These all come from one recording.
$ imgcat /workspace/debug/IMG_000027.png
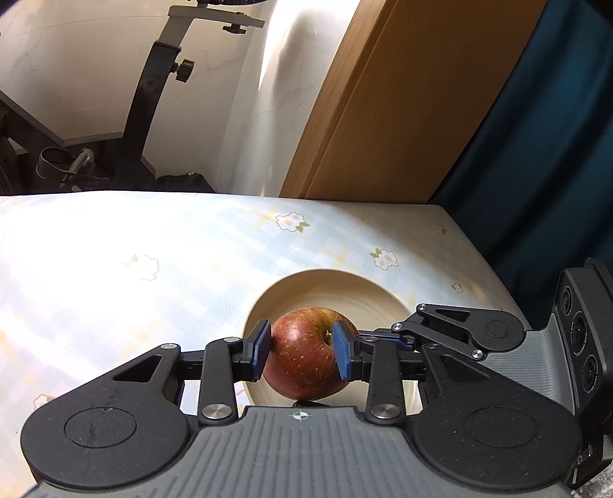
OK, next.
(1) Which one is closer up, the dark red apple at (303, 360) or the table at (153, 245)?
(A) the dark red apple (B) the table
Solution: (A) the dark red apple
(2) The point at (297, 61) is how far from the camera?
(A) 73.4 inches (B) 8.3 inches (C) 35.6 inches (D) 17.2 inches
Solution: (D) 17.2 inches
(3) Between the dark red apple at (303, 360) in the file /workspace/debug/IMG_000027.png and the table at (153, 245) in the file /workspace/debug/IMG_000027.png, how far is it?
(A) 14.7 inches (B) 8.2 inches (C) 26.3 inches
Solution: (B) 8.2 inches
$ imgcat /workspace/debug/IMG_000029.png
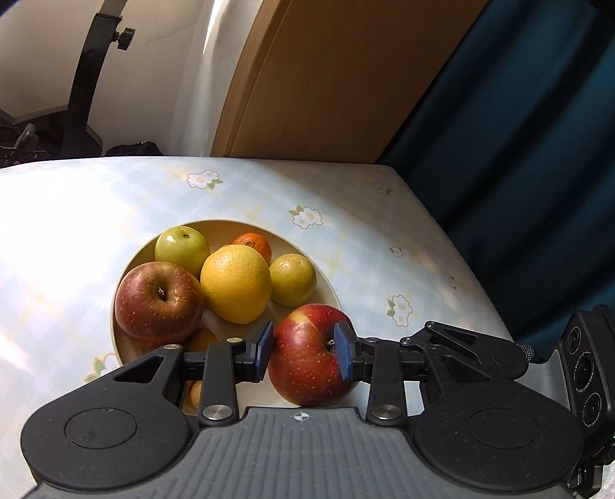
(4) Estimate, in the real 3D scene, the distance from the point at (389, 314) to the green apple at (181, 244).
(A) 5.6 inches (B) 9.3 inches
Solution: (B) 9.3 inches
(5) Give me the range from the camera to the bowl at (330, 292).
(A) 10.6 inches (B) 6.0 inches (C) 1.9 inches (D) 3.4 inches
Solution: (A) 10.6 inches
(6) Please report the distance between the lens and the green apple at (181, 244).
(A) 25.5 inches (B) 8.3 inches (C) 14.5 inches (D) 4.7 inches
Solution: (B) 8.3 inches
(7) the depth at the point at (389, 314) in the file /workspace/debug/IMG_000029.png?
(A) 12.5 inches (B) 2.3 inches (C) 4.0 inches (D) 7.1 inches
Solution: (A) 12.5 inches
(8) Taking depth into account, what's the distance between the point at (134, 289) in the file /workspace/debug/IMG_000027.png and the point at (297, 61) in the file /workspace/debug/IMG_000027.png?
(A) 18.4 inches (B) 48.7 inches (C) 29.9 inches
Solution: (A) 18.4 inches
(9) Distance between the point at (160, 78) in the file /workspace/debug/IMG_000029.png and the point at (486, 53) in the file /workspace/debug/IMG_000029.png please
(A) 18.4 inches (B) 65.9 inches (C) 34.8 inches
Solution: (C) 34.8 inches
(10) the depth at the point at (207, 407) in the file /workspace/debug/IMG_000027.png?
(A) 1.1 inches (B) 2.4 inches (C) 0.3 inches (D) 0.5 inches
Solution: (B) 2.4 inches
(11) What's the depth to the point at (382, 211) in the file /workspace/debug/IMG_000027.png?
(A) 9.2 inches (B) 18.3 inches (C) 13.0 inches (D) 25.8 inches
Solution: (B) 18.3 inches
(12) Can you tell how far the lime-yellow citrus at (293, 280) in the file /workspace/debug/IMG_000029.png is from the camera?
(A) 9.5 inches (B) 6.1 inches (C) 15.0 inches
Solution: (A) 9.5 inches
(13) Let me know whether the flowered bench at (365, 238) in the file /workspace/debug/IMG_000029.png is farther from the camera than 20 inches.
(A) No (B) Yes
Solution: (A) No
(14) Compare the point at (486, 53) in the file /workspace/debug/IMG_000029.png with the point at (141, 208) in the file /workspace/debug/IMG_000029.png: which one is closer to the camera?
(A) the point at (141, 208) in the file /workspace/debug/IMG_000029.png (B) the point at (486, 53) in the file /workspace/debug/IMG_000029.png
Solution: (A) the point at (141, 208) in the file /workspace/debug/IMG_000029.png
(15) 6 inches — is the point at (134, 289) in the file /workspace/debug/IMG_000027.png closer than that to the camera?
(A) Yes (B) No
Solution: (B) No
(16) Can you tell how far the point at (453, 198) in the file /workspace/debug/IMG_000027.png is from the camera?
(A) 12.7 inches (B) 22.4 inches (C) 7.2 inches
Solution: (B) 22.4 inches
